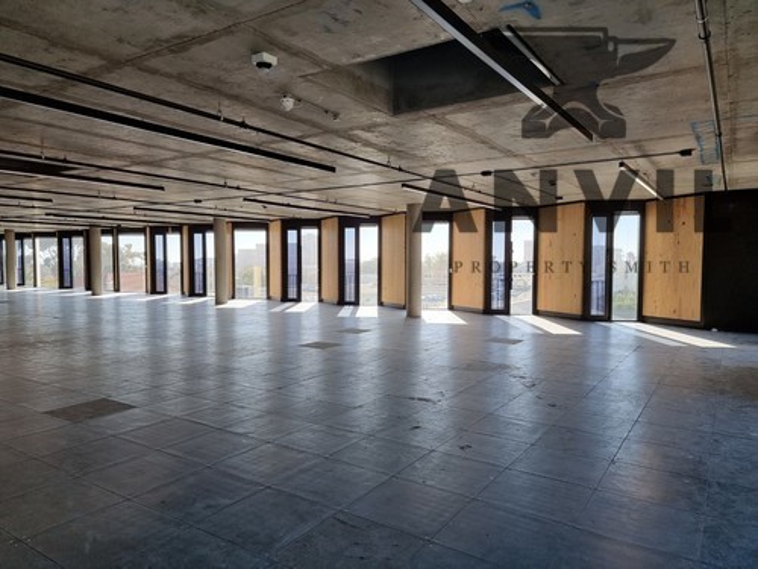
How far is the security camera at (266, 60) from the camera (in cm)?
388.2
